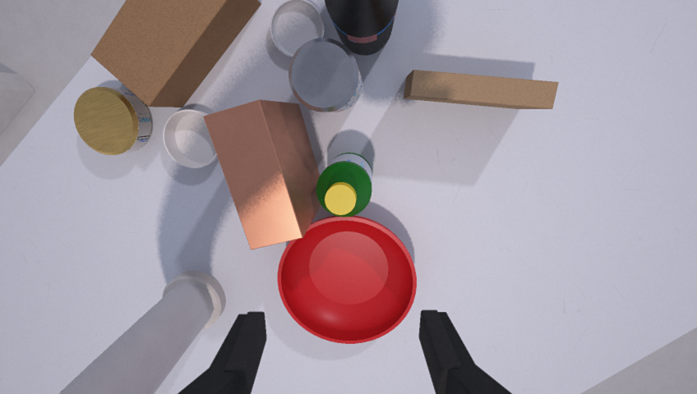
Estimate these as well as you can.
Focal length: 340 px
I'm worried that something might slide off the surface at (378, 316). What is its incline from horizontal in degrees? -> 50
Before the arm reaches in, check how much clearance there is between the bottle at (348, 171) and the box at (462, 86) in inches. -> 3.5
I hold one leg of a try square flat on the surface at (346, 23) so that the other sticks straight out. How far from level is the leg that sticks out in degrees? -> 28
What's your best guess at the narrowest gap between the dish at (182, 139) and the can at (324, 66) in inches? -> 5.0
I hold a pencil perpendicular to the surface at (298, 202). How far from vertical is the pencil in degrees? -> 90
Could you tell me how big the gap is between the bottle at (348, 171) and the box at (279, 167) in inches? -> 0.4
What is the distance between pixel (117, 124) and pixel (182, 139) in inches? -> 3.0
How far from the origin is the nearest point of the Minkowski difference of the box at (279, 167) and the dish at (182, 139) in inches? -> 2.1
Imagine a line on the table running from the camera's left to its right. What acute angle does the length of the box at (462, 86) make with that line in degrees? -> 5
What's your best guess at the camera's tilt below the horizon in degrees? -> 75
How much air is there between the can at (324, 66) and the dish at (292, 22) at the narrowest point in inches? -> 0.5
